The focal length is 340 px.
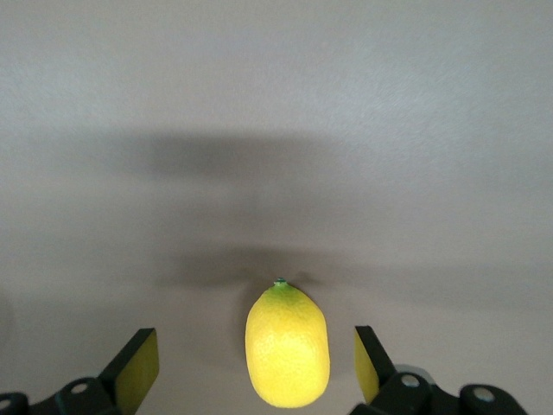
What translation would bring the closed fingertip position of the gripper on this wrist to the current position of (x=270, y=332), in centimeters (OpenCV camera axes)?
(0.6, 2.0, 5.3)

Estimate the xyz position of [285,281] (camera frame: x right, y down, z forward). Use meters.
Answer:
(0.005, 0.055, 0.256)

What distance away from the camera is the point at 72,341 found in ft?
0.958

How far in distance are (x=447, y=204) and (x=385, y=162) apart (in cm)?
5.4

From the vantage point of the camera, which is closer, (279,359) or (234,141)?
(279,359)

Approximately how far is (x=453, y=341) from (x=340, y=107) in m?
0.200

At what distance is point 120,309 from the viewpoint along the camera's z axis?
28.0 cm

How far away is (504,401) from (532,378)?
0.758 ft

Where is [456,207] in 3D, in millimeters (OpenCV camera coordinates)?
(127, -1, 238)

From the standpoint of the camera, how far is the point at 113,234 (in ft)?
0.873

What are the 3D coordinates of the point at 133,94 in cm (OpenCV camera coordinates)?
(-10.5, -8.3, 24.1)

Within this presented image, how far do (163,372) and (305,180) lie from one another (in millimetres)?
208

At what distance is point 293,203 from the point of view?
9.76 inches

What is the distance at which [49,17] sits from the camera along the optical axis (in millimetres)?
234

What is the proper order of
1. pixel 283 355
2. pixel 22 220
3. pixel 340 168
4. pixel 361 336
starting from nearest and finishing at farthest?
pixel 361 336
pixel 283 355
pixel 340 168
pixel 22 220

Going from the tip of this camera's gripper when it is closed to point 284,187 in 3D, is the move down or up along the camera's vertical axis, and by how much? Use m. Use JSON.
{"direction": "up", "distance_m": 0.076}

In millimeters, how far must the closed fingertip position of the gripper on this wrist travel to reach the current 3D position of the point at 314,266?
102

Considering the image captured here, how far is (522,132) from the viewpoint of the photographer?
0.223m

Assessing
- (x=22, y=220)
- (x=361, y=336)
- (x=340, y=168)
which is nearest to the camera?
(x=361, y=336)

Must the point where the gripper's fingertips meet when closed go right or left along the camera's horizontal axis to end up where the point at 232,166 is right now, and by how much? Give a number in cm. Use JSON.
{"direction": "left", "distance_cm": 2.3}

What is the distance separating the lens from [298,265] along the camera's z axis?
258 mm

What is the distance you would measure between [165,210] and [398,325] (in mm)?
203

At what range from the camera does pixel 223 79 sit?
0.765ft

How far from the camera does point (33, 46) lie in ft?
0.786

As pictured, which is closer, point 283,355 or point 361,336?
point 361,336

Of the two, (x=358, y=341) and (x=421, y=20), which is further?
(x=421, y=20)

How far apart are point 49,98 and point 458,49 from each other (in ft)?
0.953
